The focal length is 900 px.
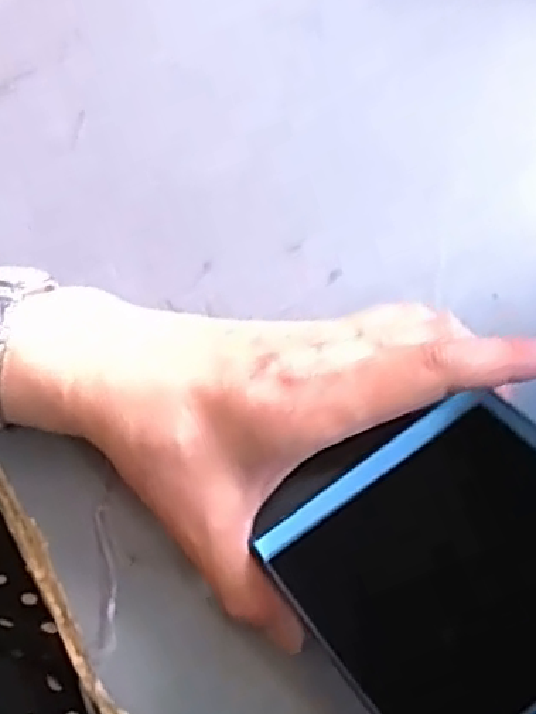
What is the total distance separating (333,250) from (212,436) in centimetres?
11.7

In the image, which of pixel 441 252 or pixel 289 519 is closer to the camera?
pixel 289 519

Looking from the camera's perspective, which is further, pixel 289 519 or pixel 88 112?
pixel 88 112

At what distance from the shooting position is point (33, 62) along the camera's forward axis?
39.0 cm

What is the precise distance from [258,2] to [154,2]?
0.146 feet

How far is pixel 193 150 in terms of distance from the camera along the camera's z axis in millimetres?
378

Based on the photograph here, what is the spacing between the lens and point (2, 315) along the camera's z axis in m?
0.293

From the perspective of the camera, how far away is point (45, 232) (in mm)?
363

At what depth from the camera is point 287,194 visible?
14.67 inches

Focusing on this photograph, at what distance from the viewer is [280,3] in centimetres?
40.3

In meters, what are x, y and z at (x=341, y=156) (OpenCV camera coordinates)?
(0.030, -0.082, 0.380)

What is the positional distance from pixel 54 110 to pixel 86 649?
0.219 m

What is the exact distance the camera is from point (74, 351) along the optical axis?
0.939 feet

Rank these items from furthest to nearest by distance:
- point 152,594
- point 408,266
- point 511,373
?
point 408,266 → point 152,594 → point 511,373

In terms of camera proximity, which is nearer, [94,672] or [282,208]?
[94,672]

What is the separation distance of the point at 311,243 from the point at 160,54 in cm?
10.7

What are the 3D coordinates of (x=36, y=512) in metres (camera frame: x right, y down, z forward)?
(-0.086, 0.058, 0.326)

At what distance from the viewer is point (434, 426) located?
304mm

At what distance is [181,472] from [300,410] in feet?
0.140

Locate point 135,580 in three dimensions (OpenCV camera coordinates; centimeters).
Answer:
(-4.8, 8.1, 31.8)

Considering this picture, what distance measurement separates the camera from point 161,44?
391 millimetres

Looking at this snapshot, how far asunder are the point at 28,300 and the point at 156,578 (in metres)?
0.108

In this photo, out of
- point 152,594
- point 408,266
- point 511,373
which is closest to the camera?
point 511,373
